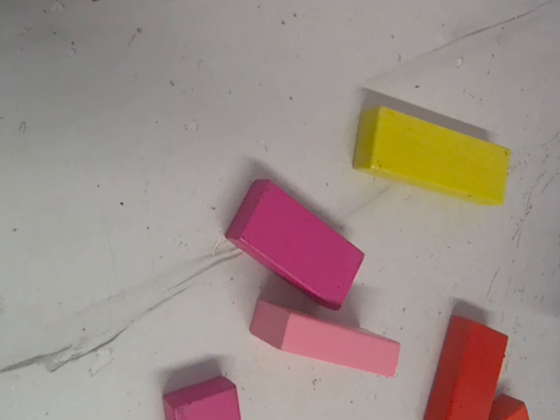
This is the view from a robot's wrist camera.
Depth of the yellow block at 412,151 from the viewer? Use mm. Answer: 255 millimetres.
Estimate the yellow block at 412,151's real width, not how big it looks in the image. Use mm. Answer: 30 millimetres.
